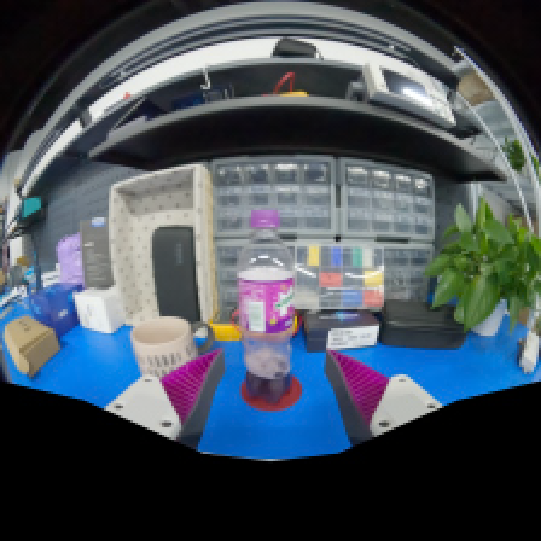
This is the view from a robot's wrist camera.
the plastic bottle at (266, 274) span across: 2 inches
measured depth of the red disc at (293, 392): 10 inches
